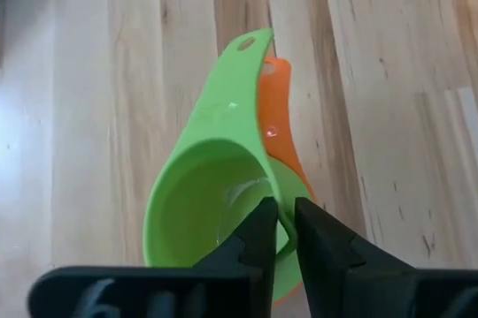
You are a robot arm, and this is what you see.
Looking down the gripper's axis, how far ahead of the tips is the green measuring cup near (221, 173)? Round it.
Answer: About 3cm along the axis.
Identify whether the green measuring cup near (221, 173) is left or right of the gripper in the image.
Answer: Left.
